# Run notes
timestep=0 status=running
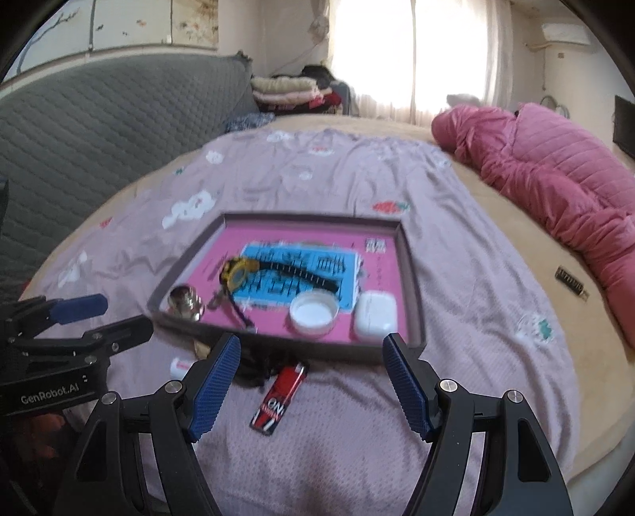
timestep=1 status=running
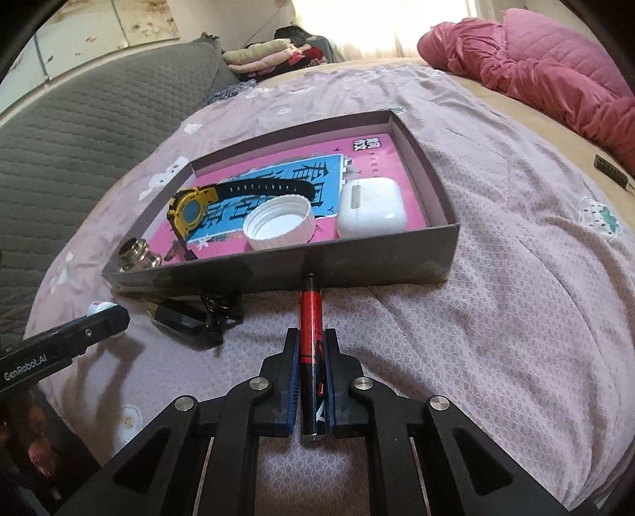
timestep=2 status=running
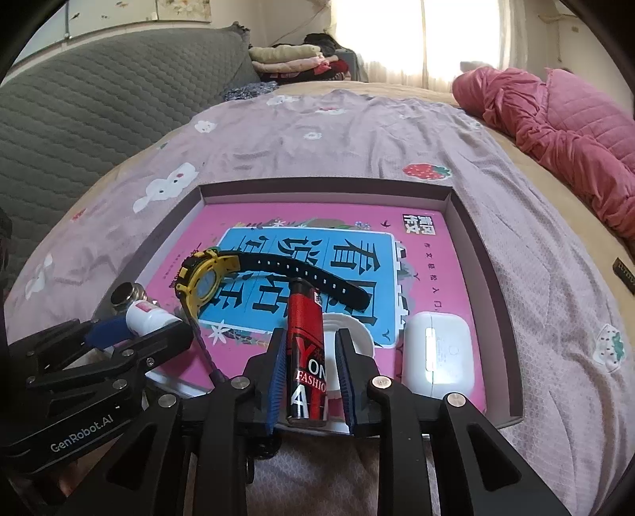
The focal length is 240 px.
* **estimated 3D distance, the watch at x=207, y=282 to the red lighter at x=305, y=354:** 9.9 cm.
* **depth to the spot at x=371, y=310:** 16.4 cm.
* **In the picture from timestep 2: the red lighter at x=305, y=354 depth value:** 10.9 cm.
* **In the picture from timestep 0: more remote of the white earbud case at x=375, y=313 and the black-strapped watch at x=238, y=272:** The black-strapped watch.
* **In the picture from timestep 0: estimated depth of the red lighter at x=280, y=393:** 20.0 cm.
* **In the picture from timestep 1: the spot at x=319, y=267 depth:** 13.0 cm.
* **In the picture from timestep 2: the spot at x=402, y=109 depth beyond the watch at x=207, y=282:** 38.1 cm.
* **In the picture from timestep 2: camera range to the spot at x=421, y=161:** 33.6 cm.
